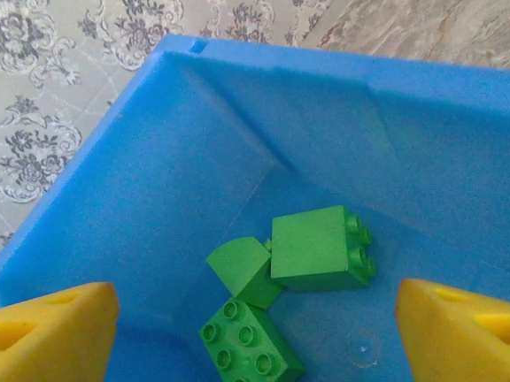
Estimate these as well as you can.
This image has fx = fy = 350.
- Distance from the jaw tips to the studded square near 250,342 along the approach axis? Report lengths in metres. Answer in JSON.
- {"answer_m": 0.045}
